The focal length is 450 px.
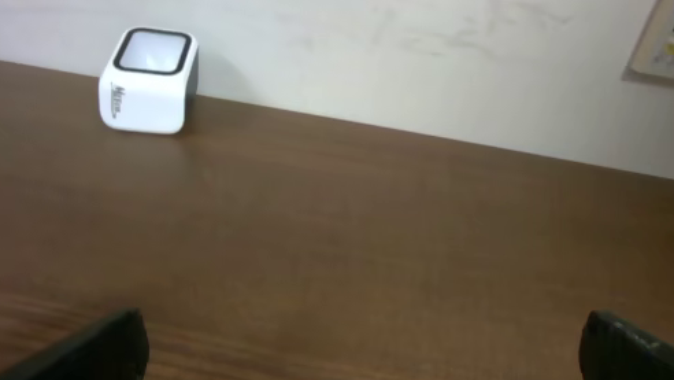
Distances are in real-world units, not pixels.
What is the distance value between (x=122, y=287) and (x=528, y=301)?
0.311m

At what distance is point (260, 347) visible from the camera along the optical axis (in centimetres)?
29.4

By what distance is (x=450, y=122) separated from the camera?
1.995ft

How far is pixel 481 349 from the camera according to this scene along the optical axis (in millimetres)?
315

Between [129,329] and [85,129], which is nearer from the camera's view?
[129,329]

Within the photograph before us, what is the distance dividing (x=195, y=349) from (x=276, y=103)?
0.404 meters

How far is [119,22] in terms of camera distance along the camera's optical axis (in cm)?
59.0

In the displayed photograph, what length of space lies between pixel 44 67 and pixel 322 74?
1.292ft

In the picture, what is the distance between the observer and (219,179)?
0.457 metres

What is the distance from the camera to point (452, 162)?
560 mm

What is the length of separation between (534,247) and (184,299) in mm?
320

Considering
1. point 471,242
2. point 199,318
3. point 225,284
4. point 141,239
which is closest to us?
point 199,318

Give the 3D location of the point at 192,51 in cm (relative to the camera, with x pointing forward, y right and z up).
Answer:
(52.9, -17.1, 16.5)

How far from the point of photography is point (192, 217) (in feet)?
1.310

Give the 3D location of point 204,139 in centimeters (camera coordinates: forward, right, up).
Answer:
(52.3, -15.3, 5.9)

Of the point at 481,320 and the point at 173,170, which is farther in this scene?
the point at 173,170

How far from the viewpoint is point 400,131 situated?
0.621 meters

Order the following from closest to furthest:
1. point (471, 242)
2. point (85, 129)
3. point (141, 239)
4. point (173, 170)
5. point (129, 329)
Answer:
point (129, 329) < point (141, 239) < point (471, 242) < point (173, 170) < point (85, 129)

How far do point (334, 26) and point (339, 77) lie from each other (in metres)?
0.067

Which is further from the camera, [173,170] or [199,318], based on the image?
[173,170]

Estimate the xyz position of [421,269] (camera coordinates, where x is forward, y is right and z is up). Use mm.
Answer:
(379, 72, -67)

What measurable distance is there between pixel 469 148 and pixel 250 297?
391 mm

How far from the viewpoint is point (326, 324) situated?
316 millimetres
